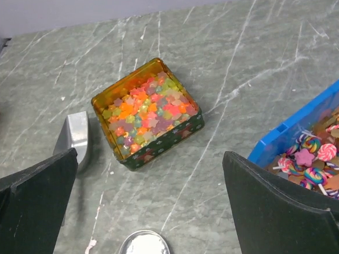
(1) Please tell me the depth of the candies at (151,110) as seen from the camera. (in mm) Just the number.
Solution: 510
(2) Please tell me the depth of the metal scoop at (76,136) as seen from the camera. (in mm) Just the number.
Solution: 524
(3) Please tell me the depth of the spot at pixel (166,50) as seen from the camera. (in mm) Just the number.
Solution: 595
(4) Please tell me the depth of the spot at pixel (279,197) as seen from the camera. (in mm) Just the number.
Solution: 82
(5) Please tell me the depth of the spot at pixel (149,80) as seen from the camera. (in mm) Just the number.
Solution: 549
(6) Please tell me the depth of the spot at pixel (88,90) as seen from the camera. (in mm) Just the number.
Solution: 602
